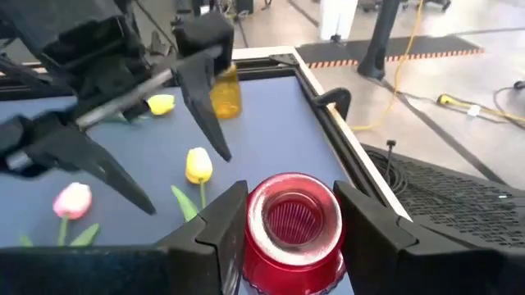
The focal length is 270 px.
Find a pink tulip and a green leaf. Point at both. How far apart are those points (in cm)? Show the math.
Pink tulip: pixel (71, 204), depth ≈ 30.7 cm
Green leaf: pixel (84, 238), depth ≈ 29.2 cm
Offset across the image ≈ 4.4 cm
Depth offset = 30.7 − 29.2 = 1.5 cm
Distance = √(offset across the image² + depth offset²) = √(4.4² + 1.5²) = 4.6 cm
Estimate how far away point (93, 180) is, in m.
0.362
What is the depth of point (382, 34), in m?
2.253
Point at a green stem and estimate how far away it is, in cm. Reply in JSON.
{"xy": [62, 233], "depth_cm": 30.1}
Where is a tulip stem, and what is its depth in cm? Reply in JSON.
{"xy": [203, 195], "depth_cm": 34.4}
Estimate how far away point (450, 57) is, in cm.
277.8
